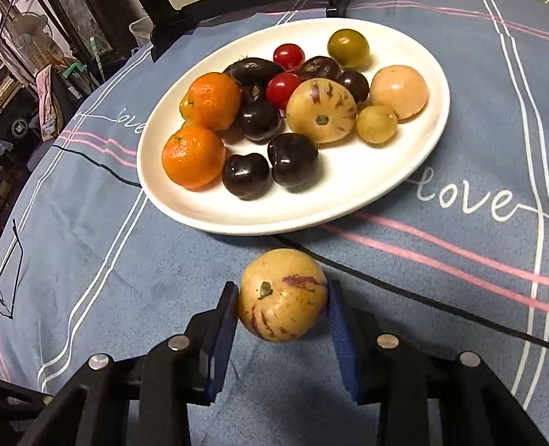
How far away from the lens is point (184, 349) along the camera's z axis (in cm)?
7.4

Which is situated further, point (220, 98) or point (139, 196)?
point (139, 196)

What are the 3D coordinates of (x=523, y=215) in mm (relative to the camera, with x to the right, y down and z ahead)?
(145, -3, 116)

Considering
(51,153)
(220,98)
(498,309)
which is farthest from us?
(51,153)

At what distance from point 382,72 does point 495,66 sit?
131 millimetres

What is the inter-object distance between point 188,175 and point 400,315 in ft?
0.517

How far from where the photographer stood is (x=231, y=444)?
0.120 metres

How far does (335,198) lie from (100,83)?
1.982 meters

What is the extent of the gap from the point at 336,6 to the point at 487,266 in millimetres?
349

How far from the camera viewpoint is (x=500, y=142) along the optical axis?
0.142 meters

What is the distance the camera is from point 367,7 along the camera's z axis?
28.9 centimetres

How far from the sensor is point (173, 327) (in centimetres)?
16.9

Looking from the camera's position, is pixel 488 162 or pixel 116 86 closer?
pixel 488 162

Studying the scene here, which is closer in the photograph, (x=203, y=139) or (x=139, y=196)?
(x=203, y=139)

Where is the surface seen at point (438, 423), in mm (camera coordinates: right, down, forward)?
(72, 90, 85)

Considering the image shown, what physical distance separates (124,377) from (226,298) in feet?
0.162

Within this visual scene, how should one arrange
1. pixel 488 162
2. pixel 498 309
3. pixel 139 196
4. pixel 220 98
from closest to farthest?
pixel 498 309 → pixel 488 162 → pixel 220 98 → pixel 139 196

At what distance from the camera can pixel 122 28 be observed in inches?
43.16

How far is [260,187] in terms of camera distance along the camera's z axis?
17.6 cm

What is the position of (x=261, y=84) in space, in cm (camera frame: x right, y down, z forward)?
(-1.1, -11.4, 21.2)

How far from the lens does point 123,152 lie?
0.953ft

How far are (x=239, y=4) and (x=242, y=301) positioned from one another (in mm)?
470

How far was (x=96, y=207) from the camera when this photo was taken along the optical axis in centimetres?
25.6
